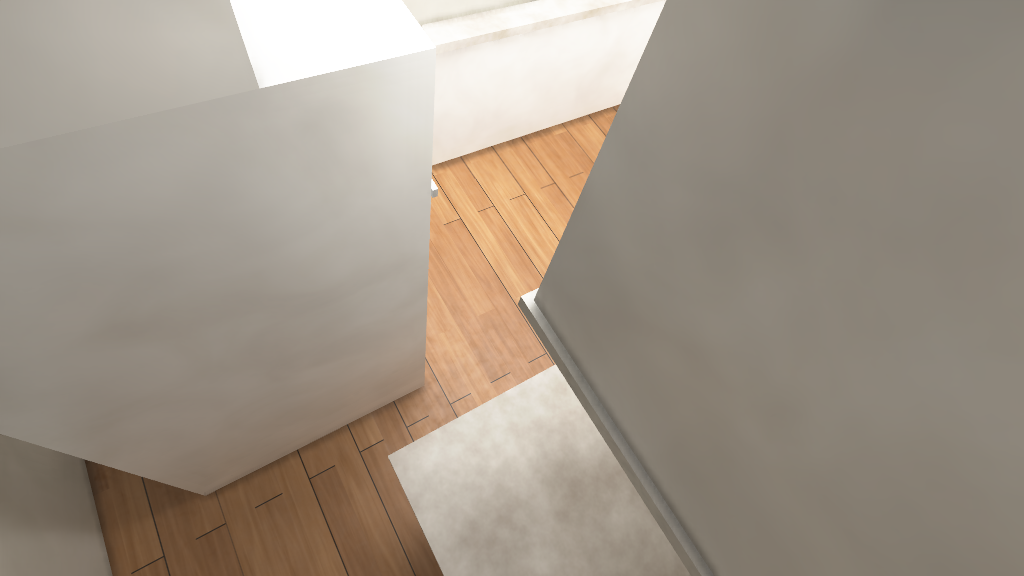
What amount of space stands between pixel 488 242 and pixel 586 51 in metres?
1.334

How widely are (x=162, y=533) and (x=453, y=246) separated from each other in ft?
6.294

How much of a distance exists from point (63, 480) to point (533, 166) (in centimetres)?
286.9

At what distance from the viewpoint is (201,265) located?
1009 millimetres

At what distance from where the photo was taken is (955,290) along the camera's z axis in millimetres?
379

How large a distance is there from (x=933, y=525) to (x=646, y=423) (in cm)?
42.3

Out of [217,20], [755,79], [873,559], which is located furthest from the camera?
[217,20]

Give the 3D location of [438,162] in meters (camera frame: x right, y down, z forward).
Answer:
(-0.474, -0.810, 3.217)

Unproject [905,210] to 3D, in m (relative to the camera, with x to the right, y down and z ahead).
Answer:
(0.305, -0.060, 0.386)

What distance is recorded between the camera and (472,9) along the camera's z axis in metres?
2.558

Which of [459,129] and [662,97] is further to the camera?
[459,129]

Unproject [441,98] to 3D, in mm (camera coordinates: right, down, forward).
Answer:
(-392, -1053, 2770)

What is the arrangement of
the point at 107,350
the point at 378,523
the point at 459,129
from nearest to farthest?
1. the point at 107,350
2. the point at 378,523
3. the point at 459,129

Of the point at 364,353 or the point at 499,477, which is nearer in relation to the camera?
the point at 499,477

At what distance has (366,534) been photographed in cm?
220.5

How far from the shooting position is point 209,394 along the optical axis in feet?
4.789

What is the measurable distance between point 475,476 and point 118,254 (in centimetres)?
106.8

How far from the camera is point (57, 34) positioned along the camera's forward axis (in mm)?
578

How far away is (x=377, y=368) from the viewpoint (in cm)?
200.9

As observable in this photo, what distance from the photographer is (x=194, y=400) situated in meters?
1.442

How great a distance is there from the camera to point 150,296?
3.296ft

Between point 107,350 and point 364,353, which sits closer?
point 107,350

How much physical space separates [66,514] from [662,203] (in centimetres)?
245.5
